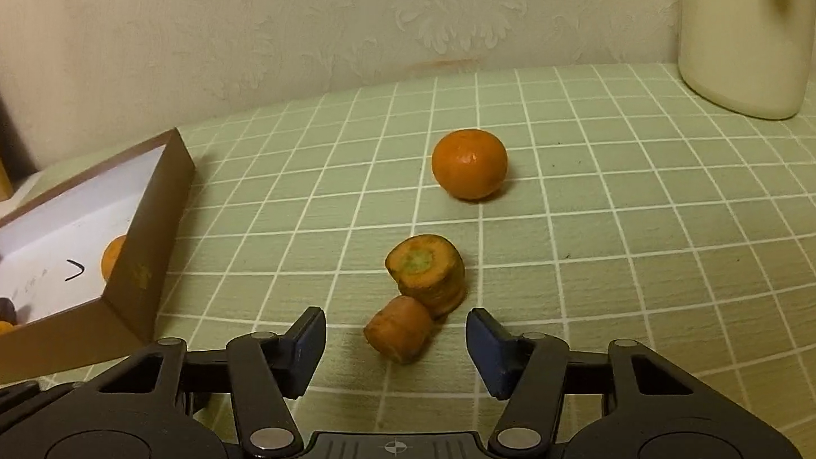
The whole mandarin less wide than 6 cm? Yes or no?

yes

